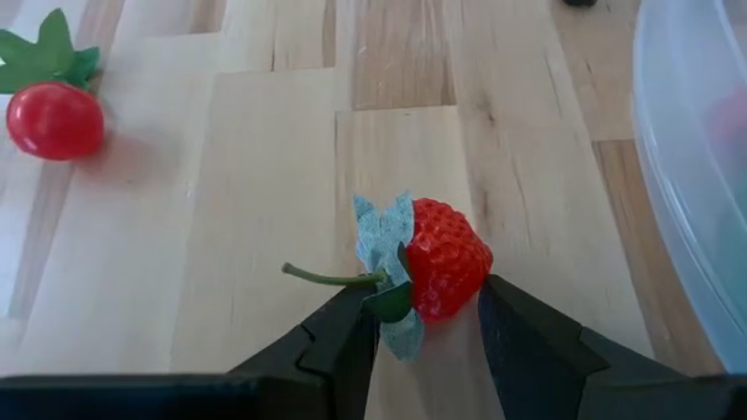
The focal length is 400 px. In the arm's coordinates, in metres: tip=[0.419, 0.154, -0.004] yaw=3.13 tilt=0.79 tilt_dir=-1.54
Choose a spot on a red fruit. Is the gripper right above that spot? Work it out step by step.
Red fruit: pixel (53, 115)
Going straight down, the gripper lands at: (435, 295)
Gap right in the image ≈ -0.117 m
Gap up in the image ≈ 0.056 m
Image right, in the arm's axes = (cos(yaw), sin(yaw)) = (cos(3.13), sin(3.13)) = (-1.000, 0.012)
Image up, in the arm's axes = (-sin(yaw), cos(yaw)) = (-0.012, -1.000)
Move = gap right × image right + gap up × image up = -0.117 × (-1.000, 0.012) + 0.056 × (-0.012, -1.000) = (0.116, -0.057) m
New position = tip + move = (0.419, 0.154) + (0.116, -0.057) = (0.535, 0.097) m
Distance to move = √(0.116² + (-0.057)²) = 0.129 m
Lined up (within 0.02 m)? 0.129 ≥ 0.02, so no
